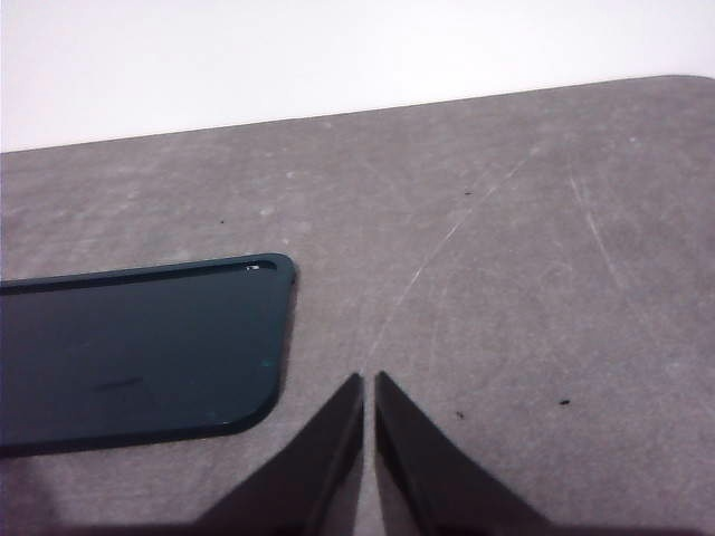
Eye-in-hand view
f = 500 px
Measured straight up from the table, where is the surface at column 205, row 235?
Its height is 0.000 m.
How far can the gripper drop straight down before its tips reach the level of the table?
The tips are 0.116 m up.
